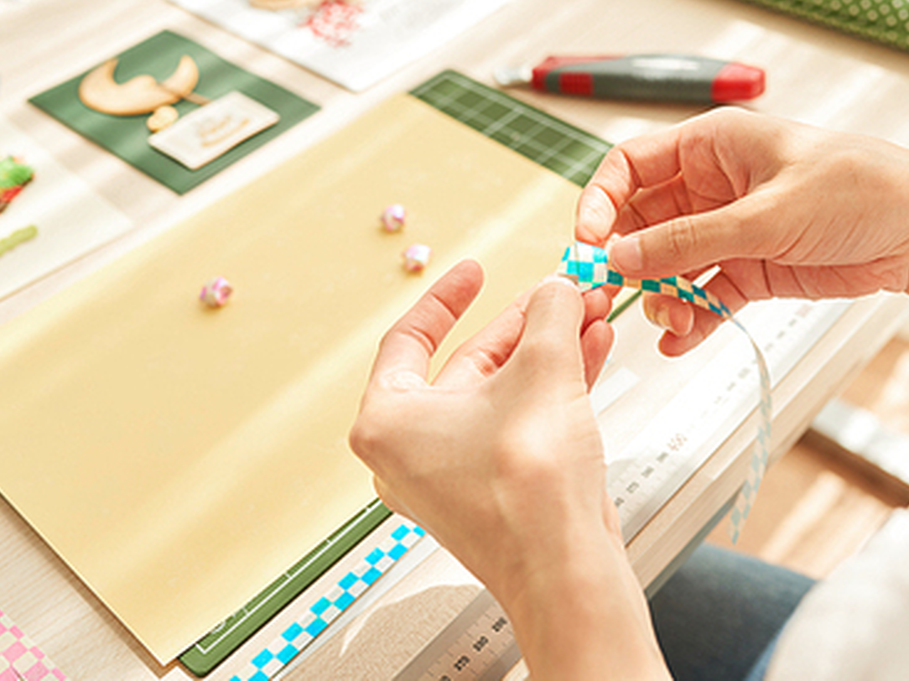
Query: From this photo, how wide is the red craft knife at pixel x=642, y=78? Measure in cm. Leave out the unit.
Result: 2.6
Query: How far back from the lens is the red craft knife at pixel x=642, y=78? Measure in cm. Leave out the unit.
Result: 74.3
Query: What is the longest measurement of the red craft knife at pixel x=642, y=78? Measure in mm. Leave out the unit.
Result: 160
